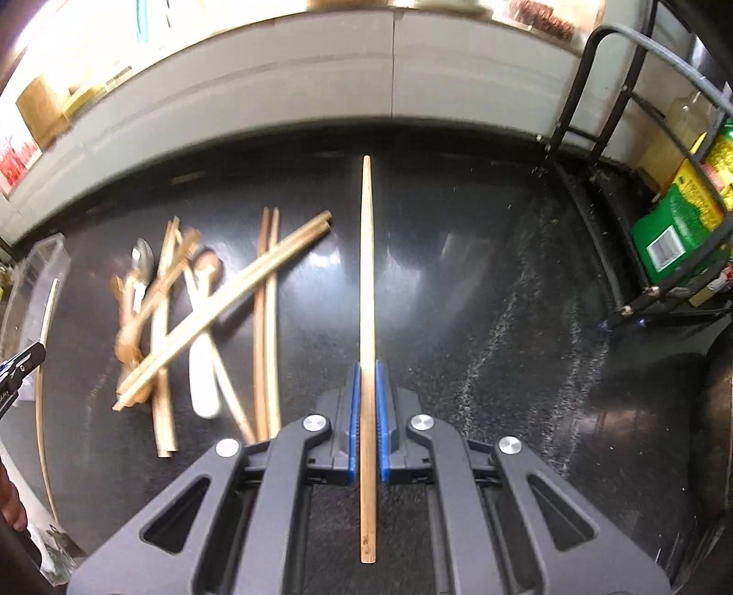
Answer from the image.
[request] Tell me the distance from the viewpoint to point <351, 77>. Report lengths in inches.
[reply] 8.5 in
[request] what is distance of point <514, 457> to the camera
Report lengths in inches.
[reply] 2.2 in
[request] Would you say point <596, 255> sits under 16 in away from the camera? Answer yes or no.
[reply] yes
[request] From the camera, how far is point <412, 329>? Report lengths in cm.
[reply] 19.6 cm
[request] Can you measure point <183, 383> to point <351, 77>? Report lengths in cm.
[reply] 31.7 cm
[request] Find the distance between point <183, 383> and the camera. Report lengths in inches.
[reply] 7.0 in
